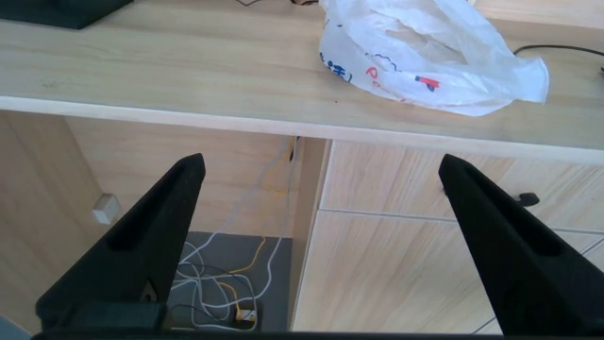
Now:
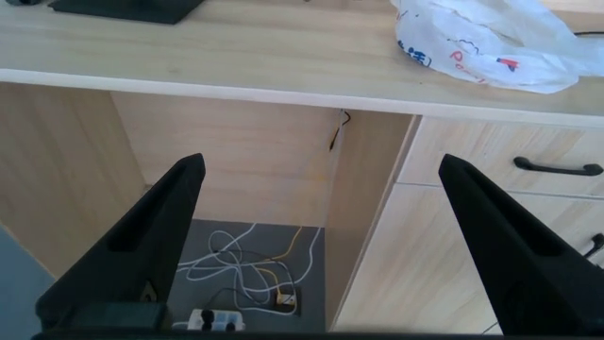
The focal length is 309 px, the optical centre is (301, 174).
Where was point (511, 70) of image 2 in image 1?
[430, 90]
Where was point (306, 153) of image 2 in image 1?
[265, 163]
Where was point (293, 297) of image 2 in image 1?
[253, 312]
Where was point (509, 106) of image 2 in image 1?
[430, 130]
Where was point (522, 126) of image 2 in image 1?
[446, 151]
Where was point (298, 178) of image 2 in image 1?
[259, 188]
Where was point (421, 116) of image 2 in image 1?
[332, 141]
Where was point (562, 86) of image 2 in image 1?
[492, 108]
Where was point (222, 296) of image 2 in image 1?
[178, 312]
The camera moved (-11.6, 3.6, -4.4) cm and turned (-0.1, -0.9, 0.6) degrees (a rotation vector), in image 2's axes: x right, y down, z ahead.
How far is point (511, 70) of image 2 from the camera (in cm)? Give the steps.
In image 1: (430, 90)
Lens distortion: small
Without the rotation = (430, 90) rotated by (0.1, 0.9, -0.6) degrees = (435, 87)
Parallax in x = 435 - 511 = -76 px
Pixels from centre = 435 - 301 = 134 px
Depth = (focal length × move right - pixels from centre × move ahead) / parallax = (309 × (-11.6) - 134 × (-4.4)) / (-76) = (-3584.4 - (-589.6)) / (-76) = -2994.8 / (-76) = 39.4 cm
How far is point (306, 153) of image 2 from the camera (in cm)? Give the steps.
In image 1: (265, 163)
Lens distortion: small
Without the rotation = (265, 163) rotated by (0.1, 0.9, -0.6) degrees = (270, 163)
Parallax in x = 270 - 306 = -36 px
Pixels from centre = 270 - 301 = -31 px
Depth = (focal length × move right - pixels from centre × move ahead) / parallax = (309 × (-11.6) - (-31) × (-4.4)) / (-36) = (-3584.4 - 136.4) / (-36) = -3720.8 / (-36) = 103.4 cm
